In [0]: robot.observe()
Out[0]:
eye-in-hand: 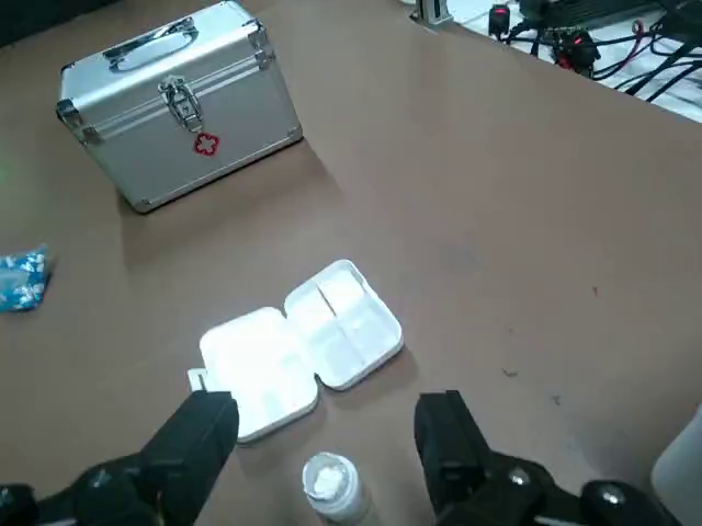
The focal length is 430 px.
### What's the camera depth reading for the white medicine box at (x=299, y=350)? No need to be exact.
35 centimeters

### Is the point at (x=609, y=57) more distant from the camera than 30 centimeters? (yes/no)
Yes

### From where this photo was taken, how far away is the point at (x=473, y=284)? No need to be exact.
37 centimeters

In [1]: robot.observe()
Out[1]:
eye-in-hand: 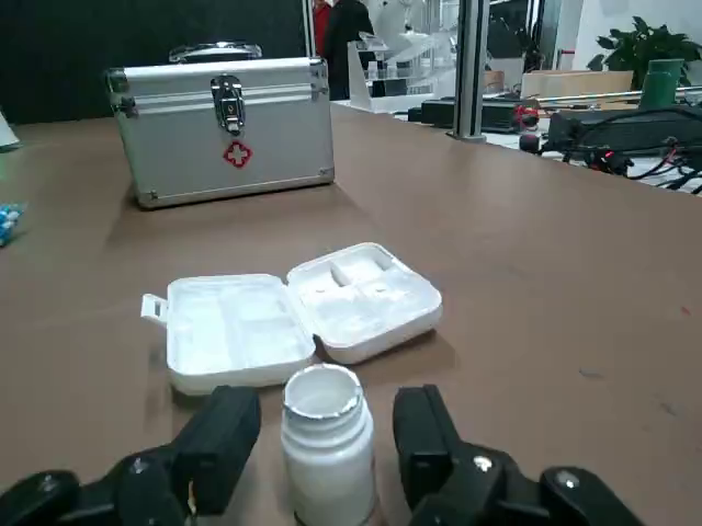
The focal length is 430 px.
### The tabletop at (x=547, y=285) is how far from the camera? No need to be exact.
31 centimeters

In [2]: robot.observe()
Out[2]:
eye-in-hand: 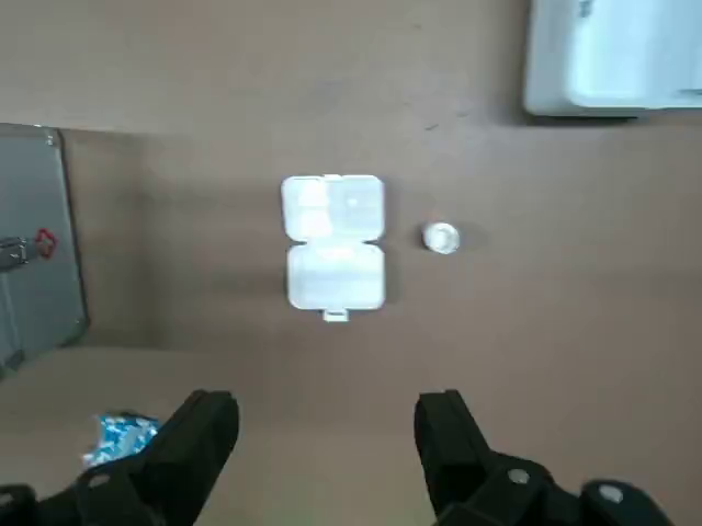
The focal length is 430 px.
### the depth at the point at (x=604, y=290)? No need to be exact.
51 centimeters

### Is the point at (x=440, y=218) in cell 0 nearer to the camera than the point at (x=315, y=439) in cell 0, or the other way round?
The point at (x=315, y=439) in cell 0

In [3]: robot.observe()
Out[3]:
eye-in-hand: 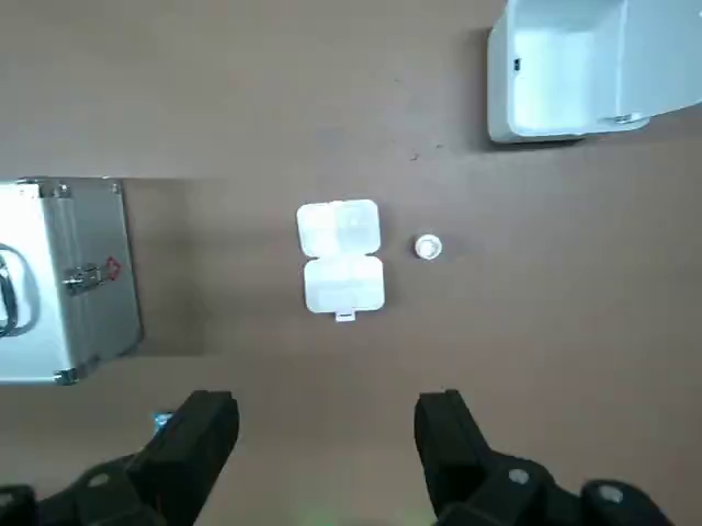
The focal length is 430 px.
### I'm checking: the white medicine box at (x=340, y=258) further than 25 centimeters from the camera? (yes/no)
Yes

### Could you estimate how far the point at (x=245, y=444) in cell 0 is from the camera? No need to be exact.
33 centimeters

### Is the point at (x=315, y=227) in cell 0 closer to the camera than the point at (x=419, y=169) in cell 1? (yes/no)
Yes

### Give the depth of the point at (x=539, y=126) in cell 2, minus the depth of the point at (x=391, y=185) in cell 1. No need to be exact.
-10 centimeters

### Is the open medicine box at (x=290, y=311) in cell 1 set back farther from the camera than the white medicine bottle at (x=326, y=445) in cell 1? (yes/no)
Yes

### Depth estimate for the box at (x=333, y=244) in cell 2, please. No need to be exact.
49 centimeters

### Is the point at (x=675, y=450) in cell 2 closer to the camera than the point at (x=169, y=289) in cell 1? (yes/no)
No

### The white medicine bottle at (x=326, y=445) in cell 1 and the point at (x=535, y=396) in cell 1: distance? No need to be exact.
12 centimeters

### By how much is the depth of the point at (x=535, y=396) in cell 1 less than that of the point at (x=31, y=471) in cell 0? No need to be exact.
14 centimeters

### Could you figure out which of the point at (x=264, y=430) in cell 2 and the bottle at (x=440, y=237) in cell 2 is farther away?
The point at (x=264, y=430) in cell 2

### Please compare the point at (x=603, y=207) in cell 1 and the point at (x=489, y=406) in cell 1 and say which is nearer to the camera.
The point at (x=489, y=406) in cell 1

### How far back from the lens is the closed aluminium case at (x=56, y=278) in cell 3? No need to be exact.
48 centimeters

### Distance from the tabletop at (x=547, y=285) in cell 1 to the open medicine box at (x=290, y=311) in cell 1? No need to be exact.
19 centimeters

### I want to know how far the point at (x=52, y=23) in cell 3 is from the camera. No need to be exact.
58 centimeters

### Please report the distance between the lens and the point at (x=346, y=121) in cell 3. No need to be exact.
57 centimeters

